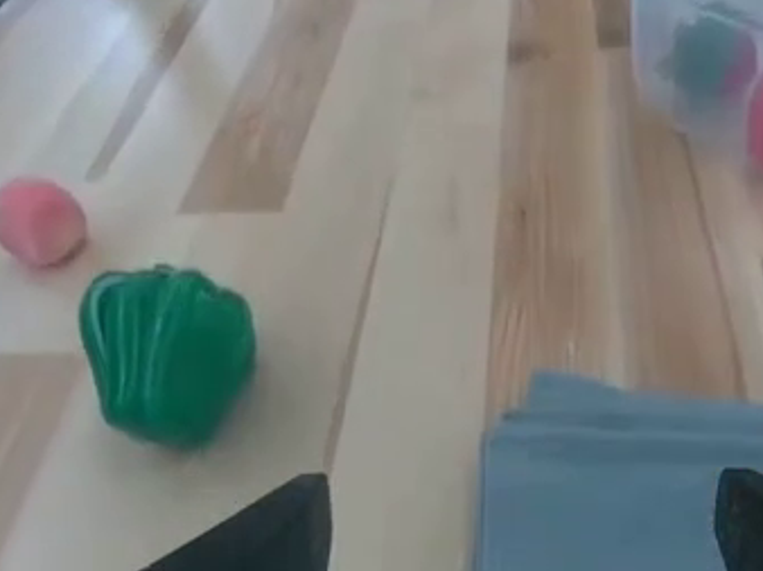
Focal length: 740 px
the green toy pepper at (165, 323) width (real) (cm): 4.6
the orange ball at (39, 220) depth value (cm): 27.7
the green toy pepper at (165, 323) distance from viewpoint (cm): 21.0
